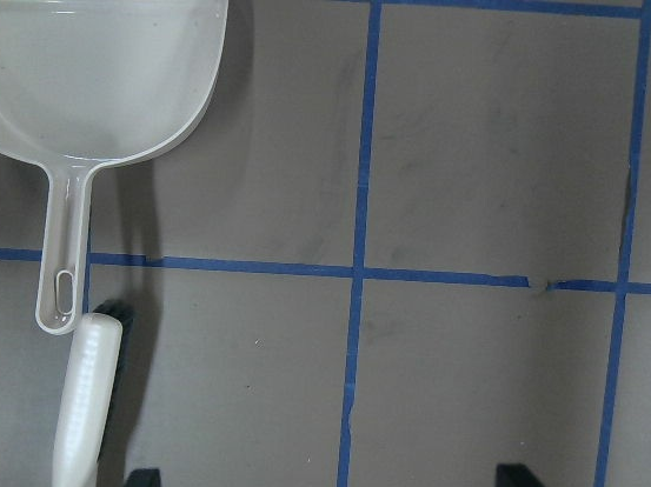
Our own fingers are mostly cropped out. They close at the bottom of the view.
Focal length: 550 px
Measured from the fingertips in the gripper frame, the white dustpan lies 19.9 cm left, 19.4 cm up and 33.2 cm forward.
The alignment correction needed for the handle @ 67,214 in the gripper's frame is 17.8 cm left and 8.3 cm up.
